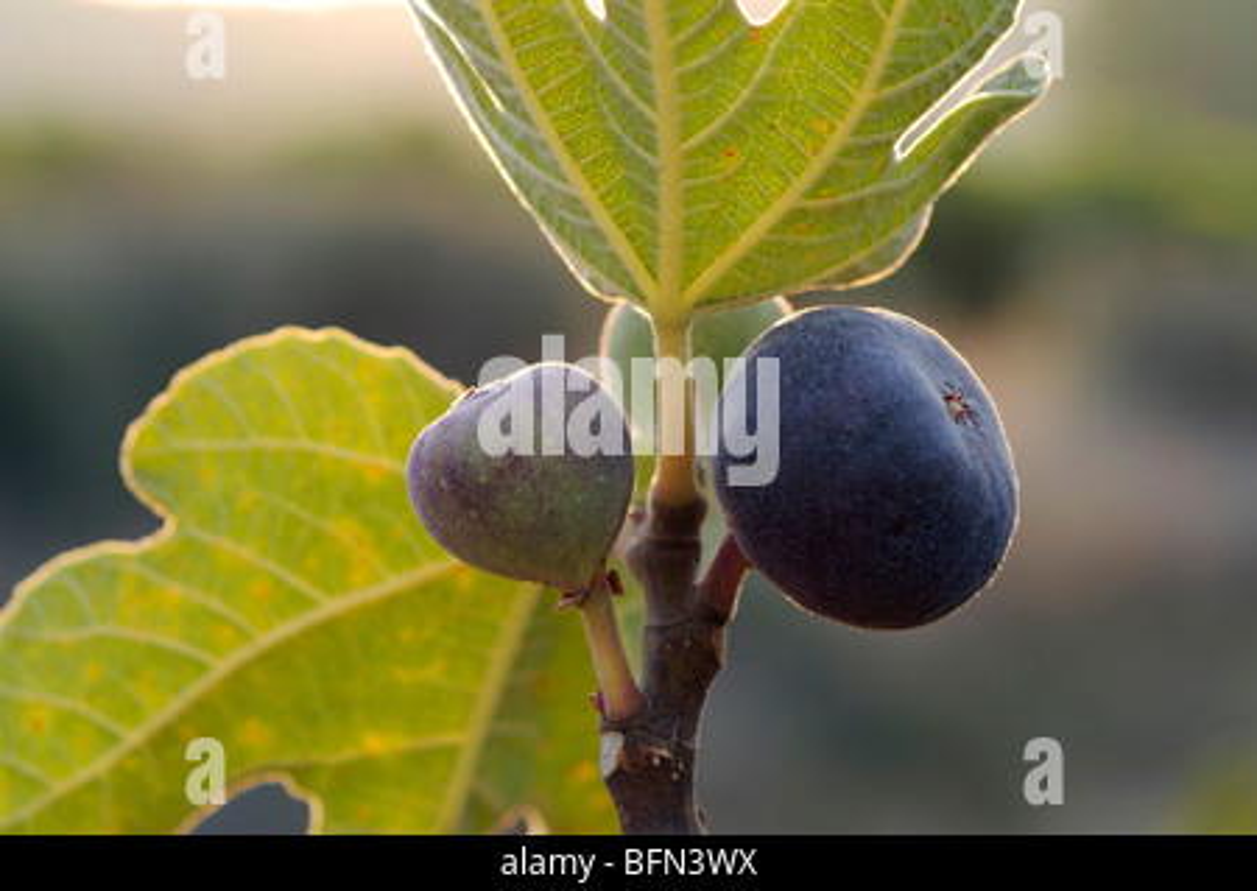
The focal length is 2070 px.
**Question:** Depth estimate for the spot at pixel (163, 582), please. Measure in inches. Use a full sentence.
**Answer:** The range from the camera to the spot at pixel (163, 582) is 14.2 inches.

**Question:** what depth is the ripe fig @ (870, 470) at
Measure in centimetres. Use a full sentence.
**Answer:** The depth of the ripe fig @ (870, 470) is 27.7 centimetres.

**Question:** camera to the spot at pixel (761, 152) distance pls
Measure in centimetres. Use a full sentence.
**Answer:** The z-distance from the camera to the spot at pixel (761, 152) is 29.5 centimetres.

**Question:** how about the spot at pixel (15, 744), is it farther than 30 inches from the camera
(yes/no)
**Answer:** No.

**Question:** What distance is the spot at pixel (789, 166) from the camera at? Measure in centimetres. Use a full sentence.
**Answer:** The z-distance from the camera to the spot at pixel (789, 166) is 29.3 centimetres.

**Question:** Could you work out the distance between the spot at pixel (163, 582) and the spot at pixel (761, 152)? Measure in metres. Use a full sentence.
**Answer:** Going straight from the spot at pixel (163, 582) to the spot at pixel (761, 152) covers 0.136 metres.

